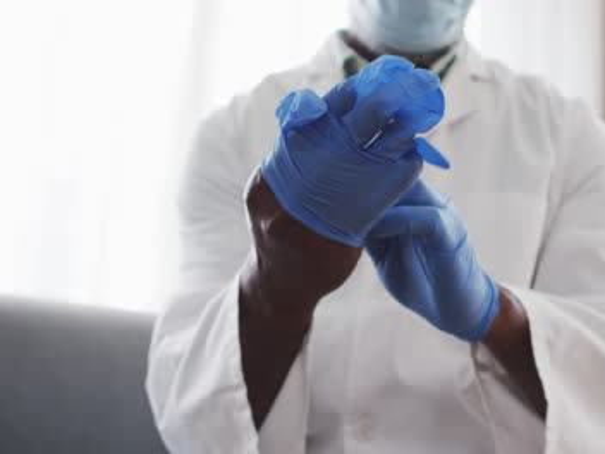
Prompt: The blue surgical glove @ (354, 147) — how wide is it in reality in inches?
Response: 4.1

Prompt: What is the depth value of the white coat collar @ (451, 81) in inches?
Response: 44.9

